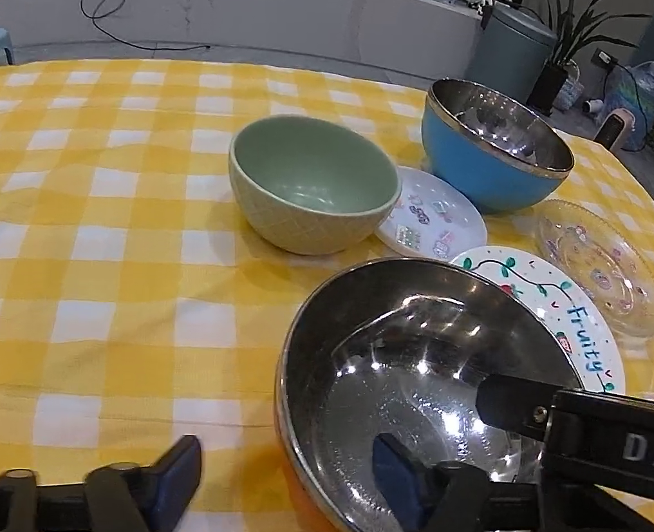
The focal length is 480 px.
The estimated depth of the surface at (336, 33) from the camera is 157 centimeters.
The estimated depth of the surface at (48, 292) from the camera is 23 centimeters.
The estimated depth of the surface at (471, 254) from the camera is 31 centimeters.
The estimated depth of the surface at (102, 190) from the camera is 29 centimeters.
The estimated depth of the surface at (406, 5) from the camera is 152 centimeters.
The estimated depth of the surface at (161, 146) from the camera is 33 centimeters.
